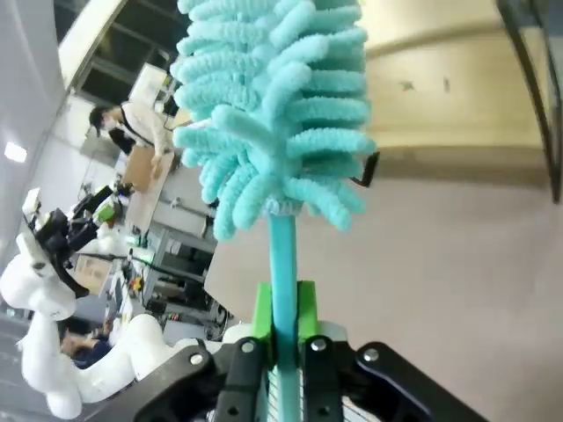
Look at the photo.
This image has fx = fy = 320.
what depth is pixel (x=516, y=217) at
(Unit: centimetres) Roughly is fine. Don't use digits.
Thirty-nine centimetres
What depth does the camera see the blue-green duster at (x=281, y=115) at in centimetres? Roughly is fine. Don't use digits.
Nine centimetres
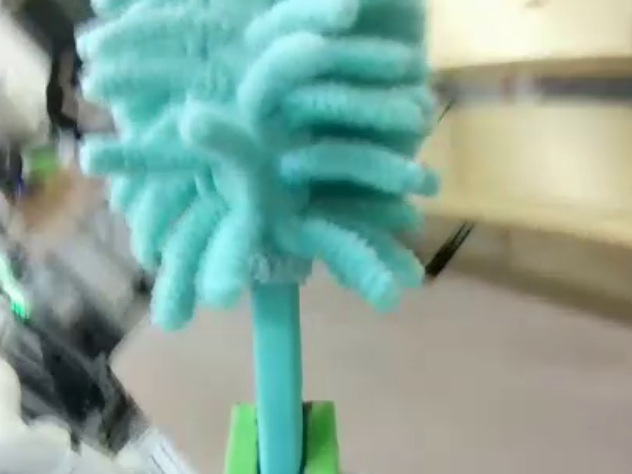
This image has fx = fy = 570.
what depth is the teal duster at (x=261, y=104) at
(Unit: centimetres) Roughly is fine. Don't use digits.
Nine centimetres
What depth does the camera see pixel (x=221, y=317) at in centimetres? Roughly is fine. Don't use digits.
Ninety-nine centimetres
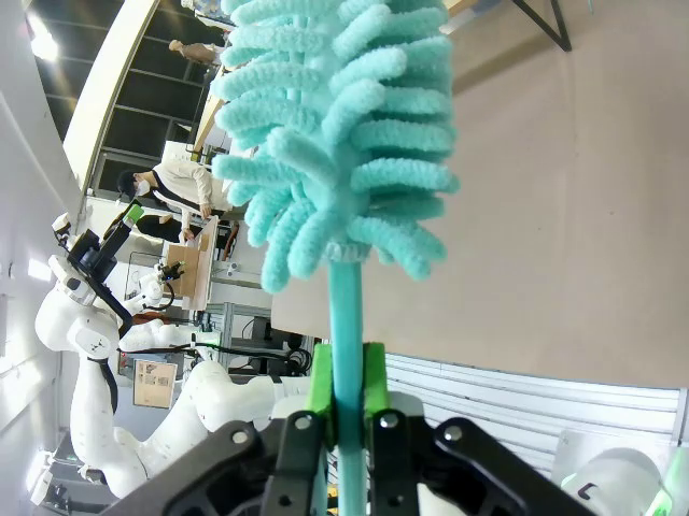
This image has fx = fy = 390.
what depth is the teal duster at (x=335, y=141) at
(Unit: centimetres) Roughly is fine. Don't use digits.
Nine centimetres
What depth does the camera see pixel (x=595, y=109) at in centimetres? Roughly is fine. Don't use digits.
Thirty-seven centimetres
